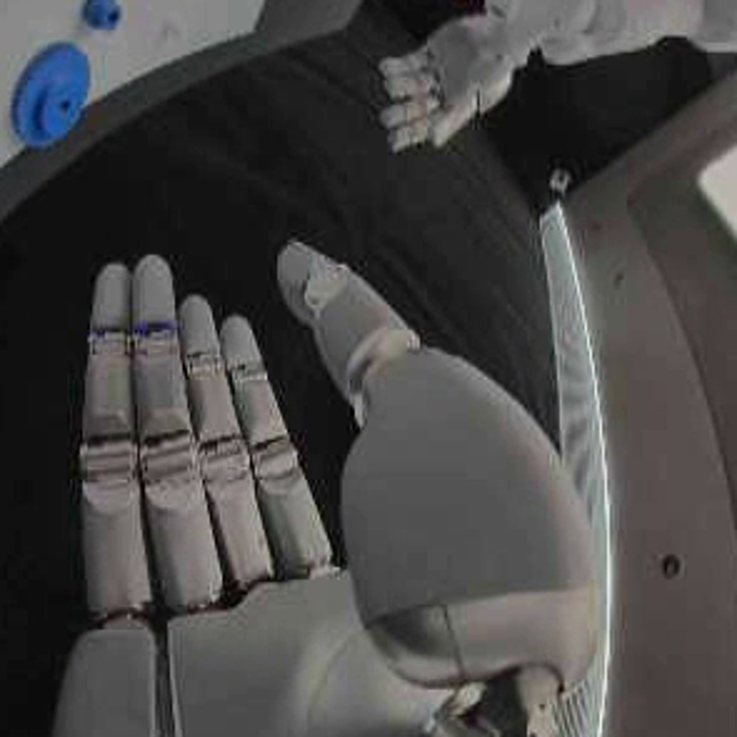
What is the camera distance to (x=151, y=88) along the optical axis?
0.244m

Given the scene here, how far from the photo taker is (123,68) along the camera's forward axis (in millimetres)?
185

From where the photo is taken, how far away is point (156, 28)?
0.615 feet

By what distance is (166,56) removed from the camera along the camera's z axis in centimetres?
22.4

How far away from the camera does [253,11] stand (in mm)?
299

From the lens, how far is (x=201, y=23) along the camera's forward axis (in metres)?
0.236

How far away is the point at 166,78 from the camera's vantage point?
0.255 metres

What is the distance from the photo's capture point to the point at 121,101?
0.214m
